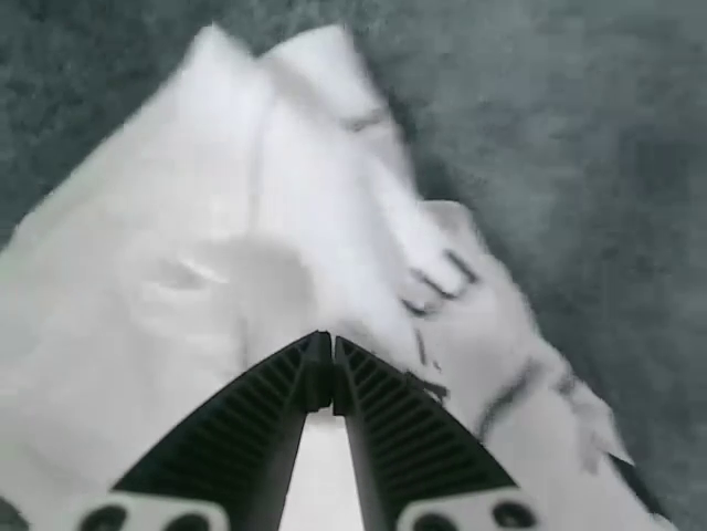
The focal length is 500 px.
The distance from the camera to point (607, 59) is 138 millimeters.
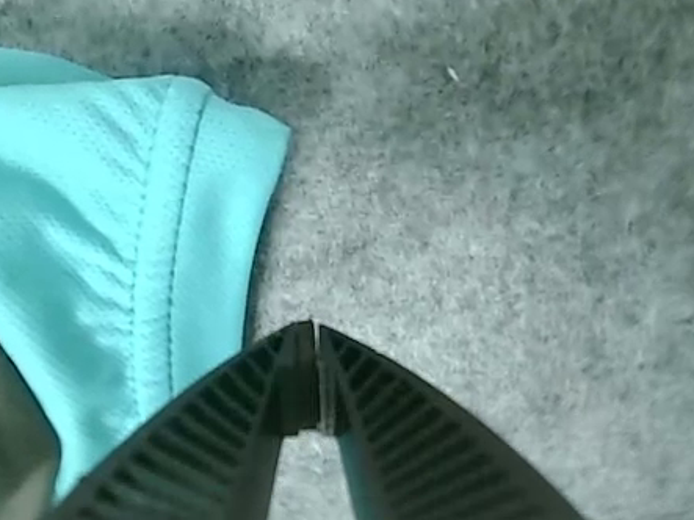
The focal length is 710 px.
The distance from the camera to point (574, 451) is 182 millimeters.
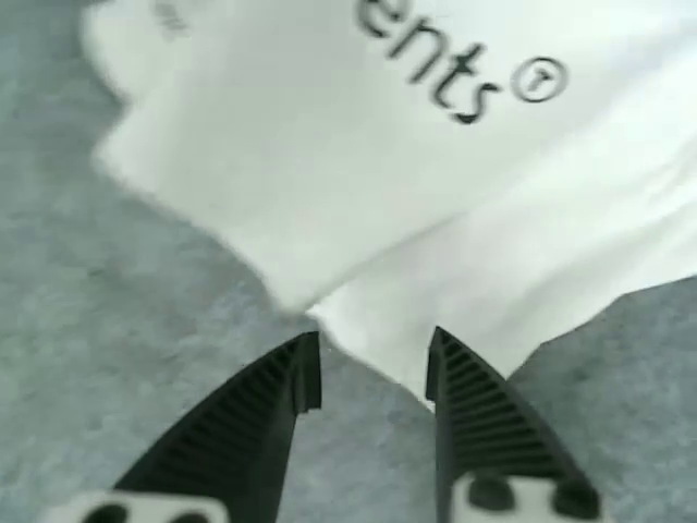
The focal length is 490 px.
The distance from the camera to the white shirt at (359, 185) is 141 millimeters.
